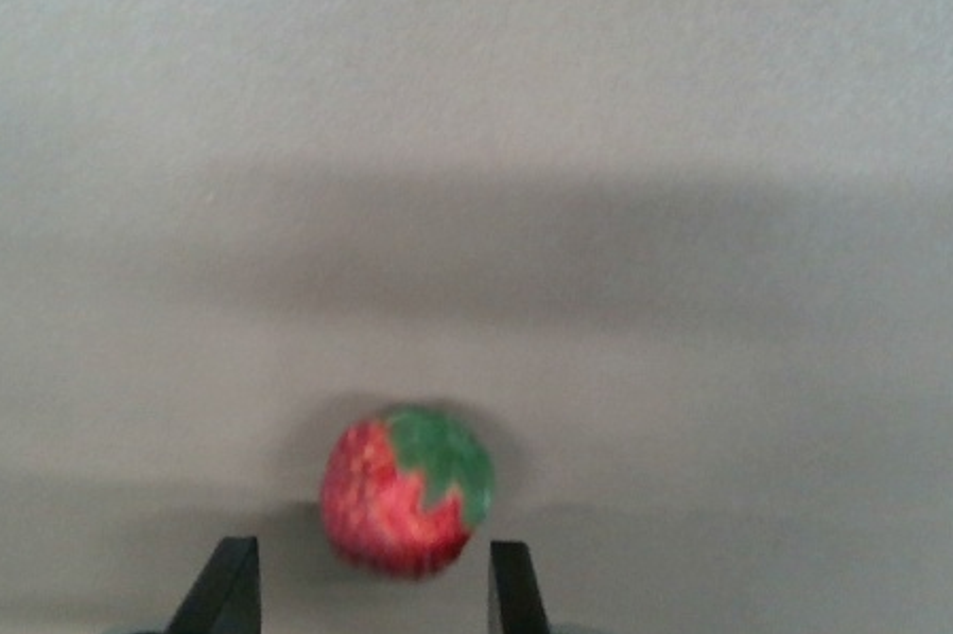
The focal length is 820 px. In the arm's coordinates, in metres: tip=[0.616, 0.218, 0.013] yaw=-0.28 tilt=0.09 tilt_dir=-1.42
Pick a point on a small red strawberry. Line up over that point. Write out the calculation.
Small red strawberry: pixel (410, 473)
Spot straight below the gripper: (377, 586)
Gap right in the image ≈ 0.007 m
Gap up in the image ≈ 0.025 m
Image right, in the arm's axes = (cos(yaw), sin(yaw)) = (cos(-0.28), sin(-0.28)) = (0.961, -0.276)
Image up, in the arm's axes = (-sin(yaw), cos(yaw)) = (0.276, 0.961)
Move = gap right × image right + gap up × image up = 0.007 × (0.961, -0.276) + 0.025 × (0.276, 0.961) = (0.014, 0.022) m
Target = tip + move = (0.616, 0.218) + (0.014, 0.022) = (0.630, 0.240) m
Length of the move = √(0.014² + 0.022²) = 0.026 m
Lined up before the move (within 0.02 m)? 0.026 ≥ 0.02, so no
